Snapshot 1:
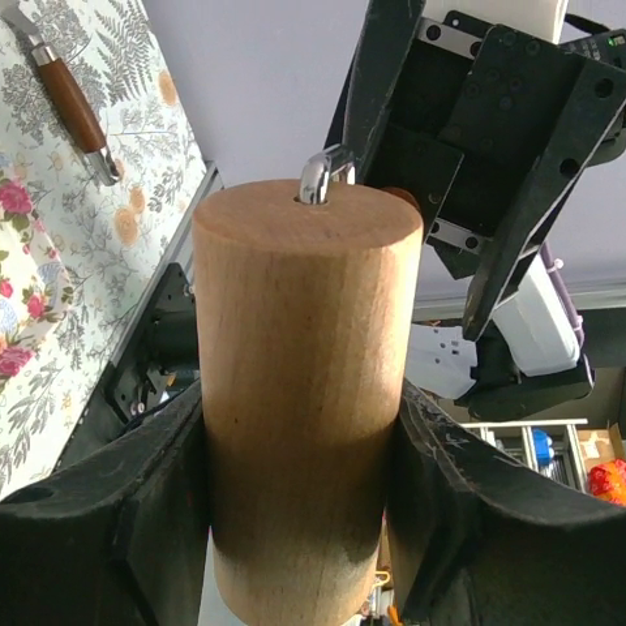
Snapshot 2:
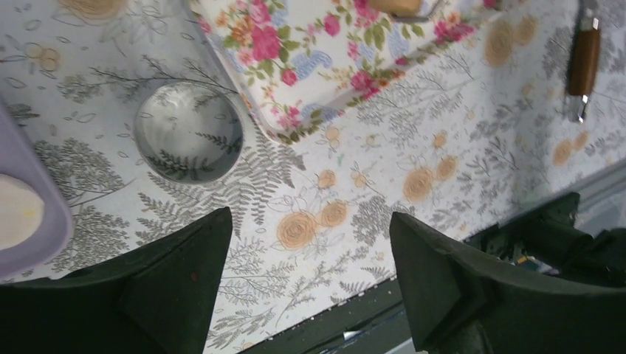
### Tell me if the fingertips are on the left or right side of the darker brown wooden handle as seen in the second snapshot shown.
left

